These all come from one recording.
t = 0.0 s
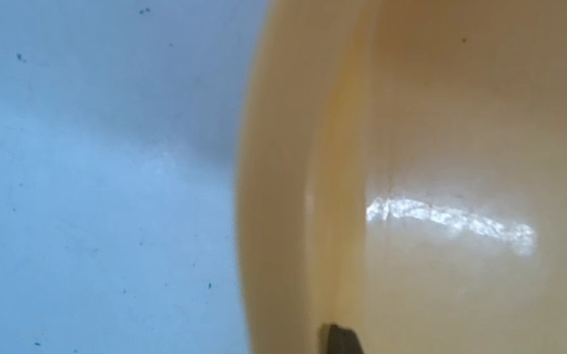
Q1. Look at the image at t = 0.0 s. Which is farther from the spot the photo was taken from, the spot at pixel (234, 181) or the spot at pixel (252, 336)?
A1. The spot at pixel (252, 336)

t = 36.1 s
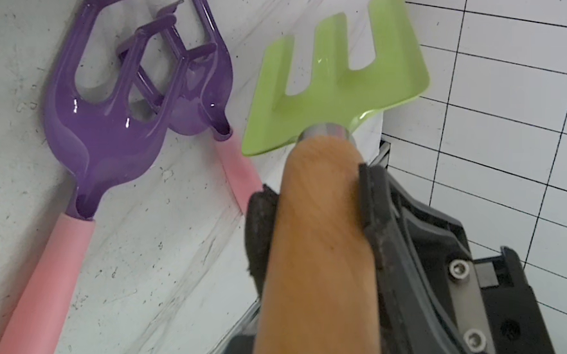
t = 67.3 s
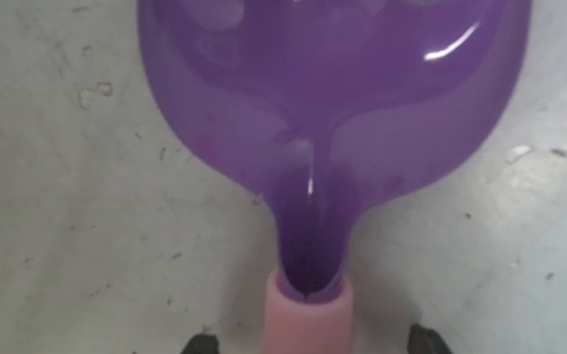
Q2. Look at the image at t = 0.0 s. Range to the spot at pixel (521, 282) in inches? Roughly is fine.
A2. 5 inches

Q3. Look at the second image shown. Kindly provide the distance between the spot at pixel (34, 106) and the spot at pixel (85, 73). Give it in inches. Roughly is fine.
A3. 1 inch

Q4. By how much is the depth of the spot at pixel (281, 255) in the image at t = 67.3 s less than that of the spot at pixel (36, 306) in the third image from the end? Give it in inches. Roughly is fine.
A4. 2 inches

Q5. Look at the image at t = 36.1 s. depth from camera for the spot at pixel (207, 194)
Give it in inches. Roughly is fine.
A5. 14 inches

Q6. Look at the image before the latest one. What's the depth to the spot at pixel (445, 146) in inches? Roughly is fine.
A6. 28 inches

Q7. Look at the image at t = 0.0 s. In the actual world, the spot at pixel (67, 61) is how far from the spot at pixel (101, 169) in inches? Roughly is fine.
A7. 1 inch

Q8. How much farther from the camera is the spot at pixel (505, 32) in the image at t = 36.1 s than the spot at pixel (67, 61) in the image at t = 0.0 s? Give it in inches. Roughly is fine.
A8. 20 inches

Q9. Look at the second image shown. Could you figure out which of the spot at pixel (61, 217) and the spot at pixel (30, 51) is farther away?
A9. The spot at pixel (61, 217)

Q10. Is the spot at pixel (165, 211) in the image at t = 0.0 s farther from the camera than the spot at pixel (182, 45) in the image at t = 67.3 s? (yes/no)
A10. Yes

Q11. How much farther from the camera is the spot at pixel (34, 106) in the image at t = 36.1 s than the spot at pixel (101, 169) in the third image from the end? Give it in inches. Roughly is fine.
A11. 4 inches

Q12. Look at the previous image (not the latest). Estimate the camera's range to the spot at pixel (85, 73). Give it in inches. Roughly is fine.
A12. 9 inches

